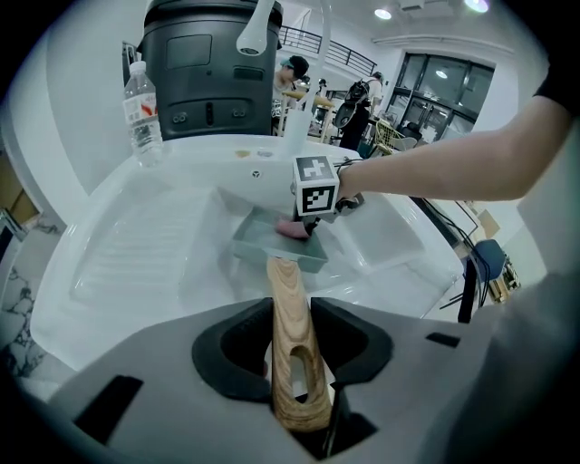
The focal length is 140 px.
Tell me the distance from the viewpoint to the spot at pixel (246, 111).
Estimated at 43.5 cm.
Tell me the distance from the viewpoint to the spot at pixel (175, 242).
Estimated at 16.2 cm.
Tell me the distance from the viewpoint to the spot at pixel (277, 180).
Estimated at 32.9 cm.
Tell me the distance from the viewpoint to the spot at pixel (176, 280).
Estimated at 12.8 cm.
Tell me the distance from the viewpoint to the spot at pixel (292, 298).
Estimated at 9.7 cm.
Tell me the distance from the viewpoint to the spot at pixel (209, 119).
Estimated at 38.9 cm.
